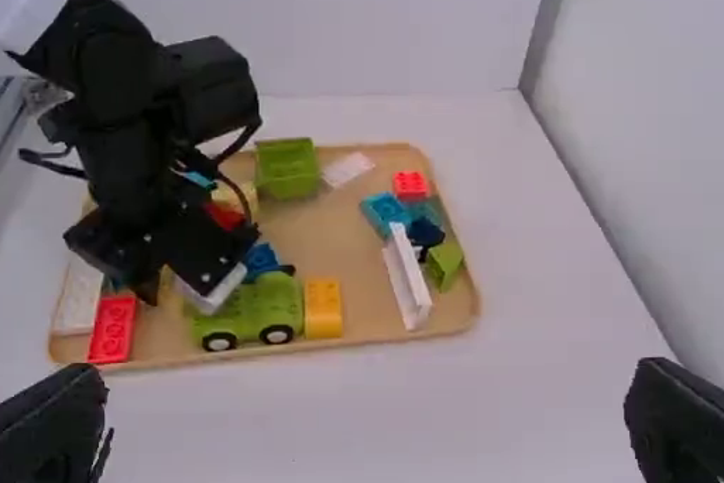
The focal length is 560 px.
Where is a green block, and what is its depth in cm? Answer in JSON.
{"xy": [287, 174], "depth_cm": 59.1}
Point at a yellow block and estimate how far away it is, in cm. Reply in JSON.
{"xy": [322, 291], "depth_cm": 50.0}
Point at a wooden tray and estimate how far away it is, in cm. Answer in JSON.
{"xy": [322, 235], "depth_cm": 57.7}
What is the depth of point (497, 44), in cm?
76.3
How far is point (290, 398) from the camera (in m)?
0.449
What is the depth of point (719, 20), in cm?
46.8
